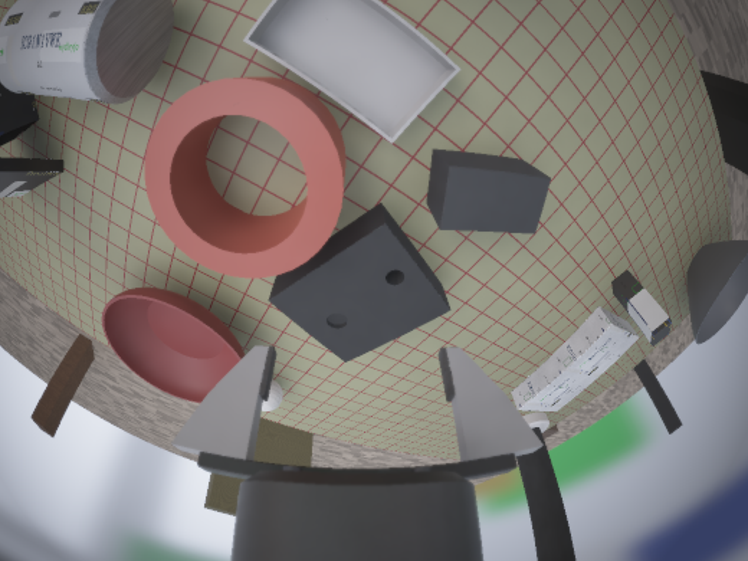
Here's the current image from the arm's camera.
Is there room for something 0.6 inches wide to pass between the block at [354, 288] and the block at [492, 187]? yep
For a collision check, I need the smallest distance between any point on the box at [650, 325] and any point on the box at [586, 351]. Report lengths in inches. 0.8 inches
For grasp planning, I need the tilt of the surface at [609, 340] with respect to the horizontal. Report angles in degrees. 1 deg
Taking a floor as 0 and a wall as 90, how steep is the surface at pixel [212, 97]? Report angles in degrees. 0 deg
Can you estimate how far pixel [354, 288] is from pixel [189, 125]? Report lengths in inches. 5.5 inches
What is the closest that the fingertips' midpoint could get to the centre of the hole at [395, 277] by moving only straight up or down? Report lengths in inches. 1.2 inches
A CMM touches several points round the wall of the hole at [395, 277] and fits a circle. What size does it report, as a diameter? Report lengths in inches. 0.5 inches
